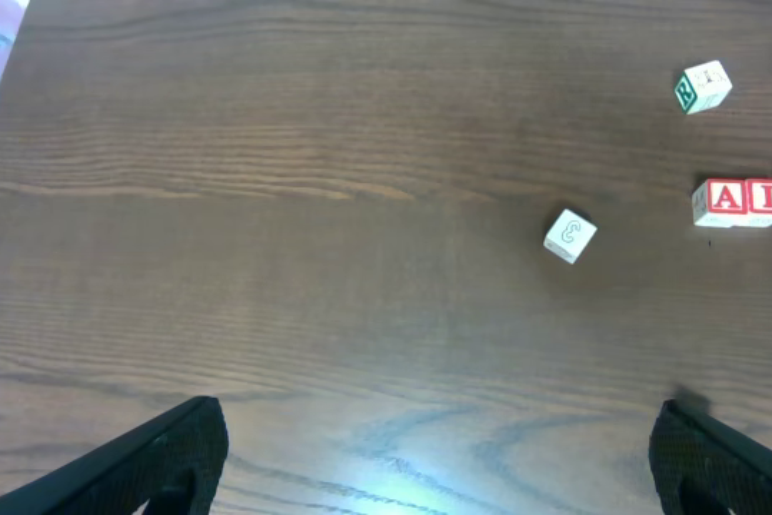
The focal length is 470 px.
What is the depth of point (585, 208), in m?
0.411
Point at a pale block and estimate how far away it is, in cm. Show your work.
Position in the image: (705, 85)
Edge pixels: (695, 66), (709, 108)
Span in the image = sqrt((709 - 695)^2 + (108 - 66)^2) = 44 px
Real span ≈ 3.9 cm
Depth = focal length * real span / span in the image = 470 * 3.9 / 44 = 41.7 cm
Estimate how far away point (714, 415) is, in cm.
35.5
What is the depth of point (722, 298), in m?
0.376
